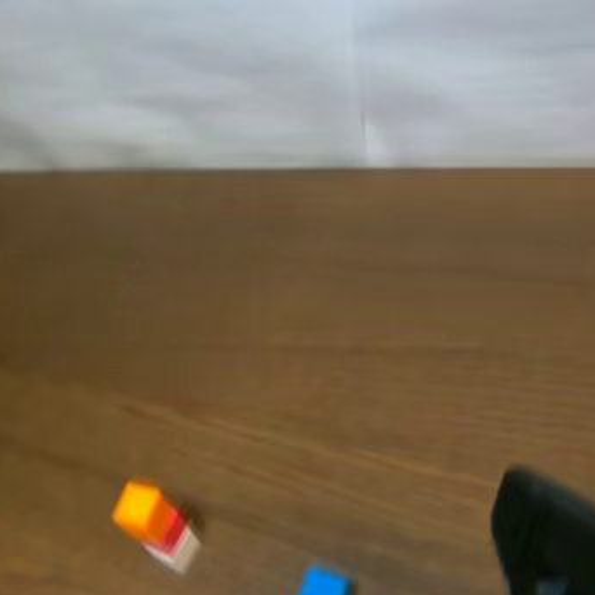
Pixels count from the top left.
What distance lies between the blue cube at column 326, row 590 and the tips of the gripper (centimetres)? Answer in a sentence.
From the fingertips, the distance to the blue cube at column 326, row 590 comes to 30.1 centimeters.

Across and up/down, how far is the orange cube at column 143, row 514 from where the TCP is pointing (centimetres)? Answer in a sentence.
The gripper is lined up with the orange cube at column 143, row 514 once it moves 5.2 centimeters to the left and 21.7 centimeters down.

